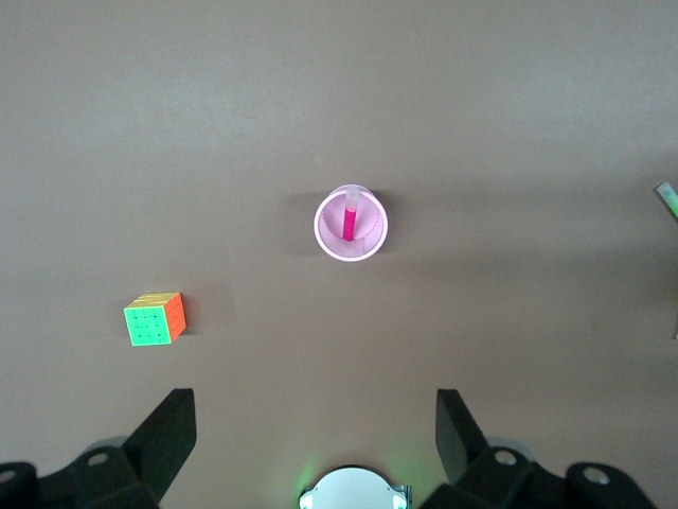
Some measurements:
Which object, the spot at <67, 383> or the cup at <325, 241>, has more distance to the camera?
the spot at <67, 383>
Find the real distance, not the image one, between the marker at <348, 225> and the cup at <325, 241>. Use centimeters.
around 4.2 centimeters
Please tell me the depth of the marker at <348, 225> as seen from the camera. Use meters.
around 0.554 meters
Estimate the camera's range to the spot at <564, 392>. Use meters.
around 0.671 meters
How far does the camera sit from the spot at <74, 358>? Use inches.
around 26.5 inches
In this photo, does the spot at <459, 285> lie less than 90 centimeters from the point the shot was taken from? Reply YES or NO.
YES
